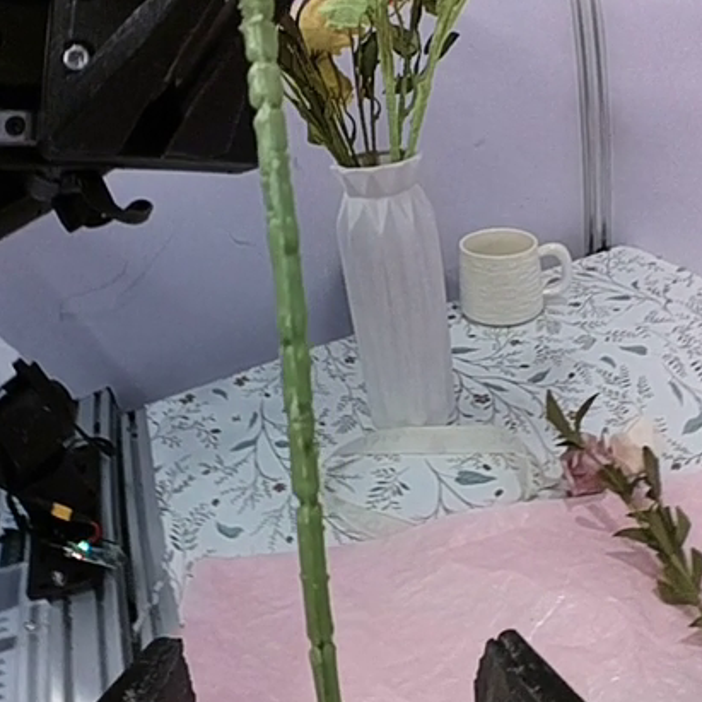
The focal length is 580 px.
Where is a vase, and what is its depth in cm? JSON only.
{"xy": [386, 231], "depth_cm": 41.2}
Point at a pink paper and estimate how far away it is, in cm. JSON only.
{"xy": [424, 595], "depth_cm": 36.3}
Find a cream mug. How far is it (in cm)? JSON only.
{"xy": [504, 287], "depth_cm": 61.5}
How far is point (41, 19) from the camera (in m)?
0.124
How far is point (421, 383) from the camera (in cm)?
48.0
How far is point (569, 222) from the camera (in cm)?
79.9
